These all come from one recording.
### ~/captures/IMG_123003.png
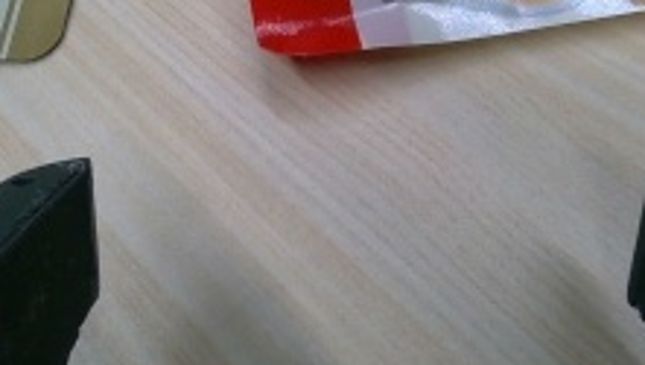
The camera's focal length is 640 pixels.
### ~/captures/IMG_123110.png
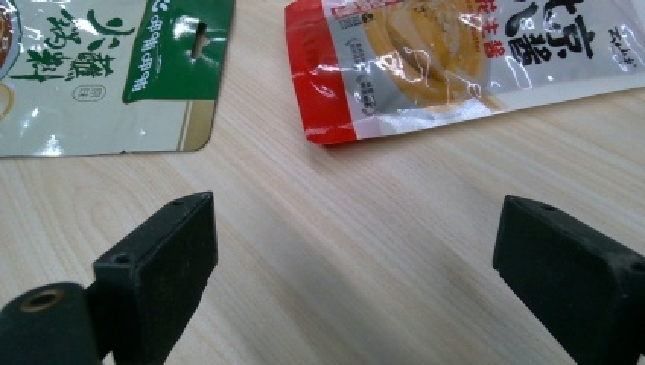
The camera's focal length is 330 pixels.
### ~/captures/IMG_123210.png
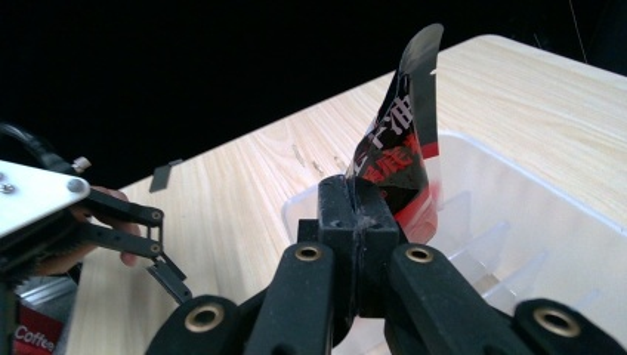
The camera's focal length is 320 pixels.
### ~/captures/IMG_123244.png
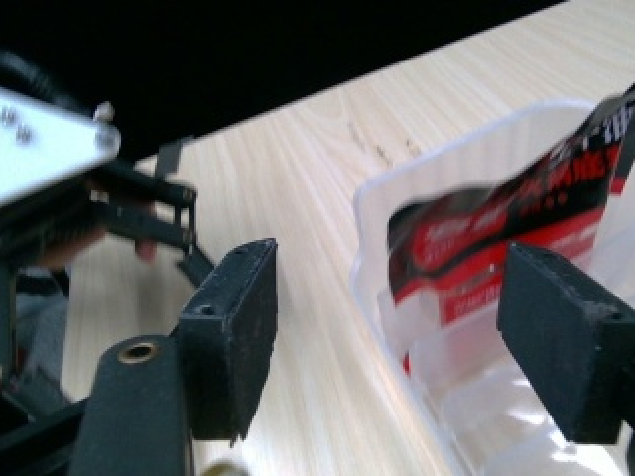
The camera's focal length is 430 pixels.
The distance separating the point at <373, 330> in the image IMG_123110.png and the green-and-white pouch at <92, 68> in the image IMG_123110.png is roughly 0.186 metres.
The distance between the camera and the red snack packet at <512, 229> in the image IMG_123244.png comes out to 0.163 metres.
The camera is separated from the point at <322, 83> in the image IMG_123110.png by 0.138 metres.
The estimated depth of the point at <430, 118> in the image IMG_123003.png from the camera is 0.129 metres.
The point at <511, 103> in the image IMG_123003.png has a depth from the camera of 0.130 metres.
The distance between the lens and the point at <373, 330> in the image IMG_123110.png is 0.113 metres.
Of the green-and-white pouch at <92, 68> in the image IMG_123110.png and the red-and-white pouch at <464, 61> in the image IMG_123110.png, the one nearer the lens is the red-and-white pouch.
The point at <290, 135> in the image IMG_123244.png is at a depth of 0.396 metres.
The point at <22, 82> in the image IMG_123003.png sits 0.136 metres from the camera.
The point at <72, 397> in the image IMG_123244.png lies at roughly 0.274 metres from the camera.
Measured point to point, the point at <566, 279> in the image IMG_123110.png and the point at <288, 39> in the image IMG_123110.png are 0.135 metres apart.
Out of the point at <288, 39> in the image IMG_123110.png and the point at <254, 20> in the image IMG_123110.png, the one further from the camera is the point at <254, 20> in the image IMG_123110.png.
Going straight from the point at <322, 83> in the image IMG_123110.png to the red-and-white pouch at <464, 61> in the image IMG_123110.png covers 0.061 metres.
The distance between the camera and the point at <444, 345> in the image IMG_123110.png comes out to 0.109 metres.
